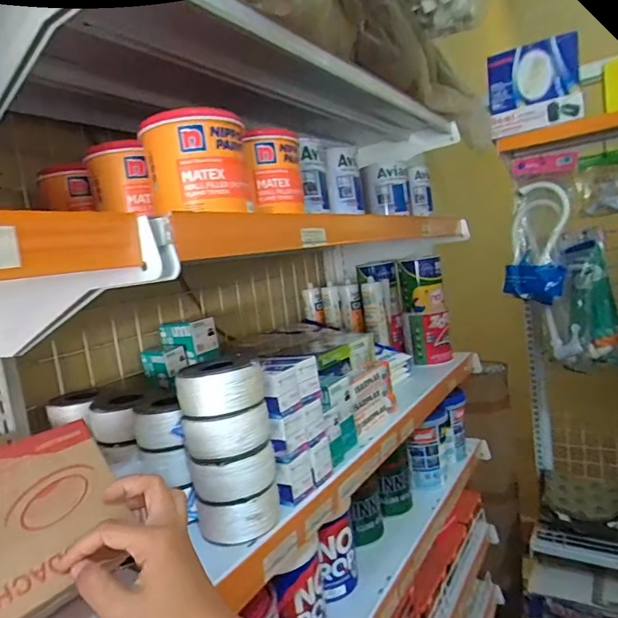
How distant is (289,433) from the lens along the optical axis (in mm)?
523

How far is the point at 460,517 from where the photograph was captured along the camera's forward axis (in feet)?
3.772

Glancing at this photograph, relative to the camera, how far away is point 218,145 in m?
0.467

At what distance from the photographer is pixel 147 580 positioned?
0.990 ft

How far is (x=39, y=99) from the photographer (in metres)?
0.767

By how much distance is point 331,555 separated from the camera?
676mm

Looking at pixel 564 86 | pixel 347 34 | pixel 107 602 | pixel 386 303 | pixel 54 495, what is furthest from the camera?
pixel 564 86

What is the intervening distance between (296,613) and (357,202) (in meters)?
0.610

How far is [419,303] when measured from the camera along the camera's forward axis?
1.116 meters

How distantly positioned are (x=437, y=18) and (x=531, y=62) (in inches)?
34.14

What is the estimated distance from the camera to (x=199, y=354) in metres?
0.782

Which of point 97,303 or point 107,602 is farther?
point 97,303

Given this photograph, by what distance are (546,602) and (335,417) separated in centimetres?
149.0

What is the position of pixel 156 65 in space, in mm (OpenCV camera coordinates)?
(-278, -443, 841)

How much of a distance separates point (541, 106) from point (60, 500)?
5.587 feet

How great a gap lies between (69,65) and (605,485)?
2.407m

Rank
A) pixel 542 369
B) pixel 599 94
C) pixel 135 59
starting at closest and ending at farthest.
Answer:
pixel 135 59
pixel 599 94
pixel 542 369

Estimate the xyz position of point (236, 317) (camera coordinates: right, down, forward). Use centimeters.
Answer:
(-16.0, 1.8, 101.5)

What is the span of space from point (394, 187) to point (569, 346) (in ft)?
3.561

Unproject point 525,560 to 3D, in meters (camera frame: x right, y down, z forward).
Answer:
(1.036, 1.201, 2.208)

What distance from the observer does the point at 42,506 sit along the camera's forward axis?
33.8cm

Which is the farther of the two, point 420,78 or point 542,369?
point 542,369

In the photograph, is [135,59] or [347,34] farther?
[135,59]
